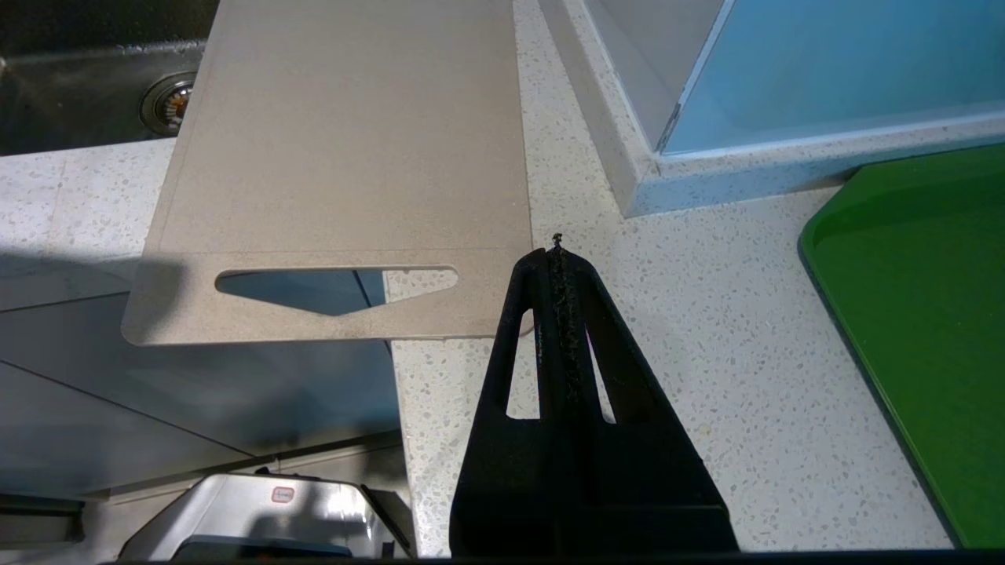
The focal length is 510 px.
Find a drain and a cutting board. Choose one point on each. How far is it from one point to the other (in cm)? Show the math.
Drain: pixel (166, 99), depth ≈ 65.6 cm
Cutting board: pixel (347, 167), depth ≈ 35.9 cm
Difference in the image plane ≈ 36.1 cm
Depth difference = 65.6 - 35.9 = 29.7 cm
Straight-line distance = √(difference in the image plane² + depth difference²) = √(36.1² + 29.7²) = 46.7 cm
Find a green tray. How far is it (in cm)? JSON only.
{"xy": [901, 244], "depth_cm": 35.1}
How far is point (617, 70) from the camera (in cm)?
34.3
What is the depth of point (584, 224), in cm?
34.7
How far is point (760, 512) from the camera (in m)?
0.27
